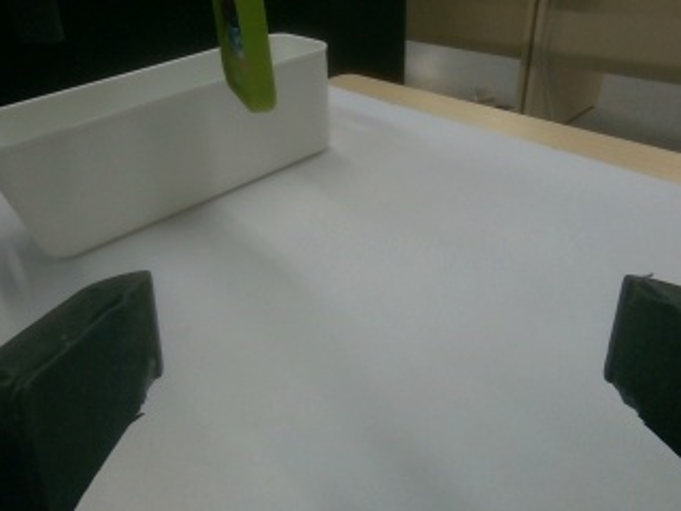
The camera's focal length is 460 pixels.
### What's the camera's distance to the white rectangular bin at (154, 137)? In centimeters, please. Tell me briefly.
33.4 cm or so.

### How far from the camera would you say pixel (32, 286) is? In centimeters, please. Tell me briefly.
Approximately 32.0 cm.

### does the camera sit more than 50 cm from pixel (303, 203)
No.

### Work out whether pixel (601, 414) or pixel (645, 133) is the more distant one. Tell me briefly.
That would be pixel (645, 133).

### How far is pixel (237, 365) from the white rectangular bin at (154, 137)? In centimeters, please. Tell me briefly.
It comes to 18.6 cm.

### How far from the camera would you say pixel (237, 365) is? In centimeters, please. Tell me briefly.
Looks like 24.8 cm.

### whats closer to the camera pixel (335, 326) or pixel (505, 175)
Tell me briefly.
Pretty sure it's pixel (335, 326).

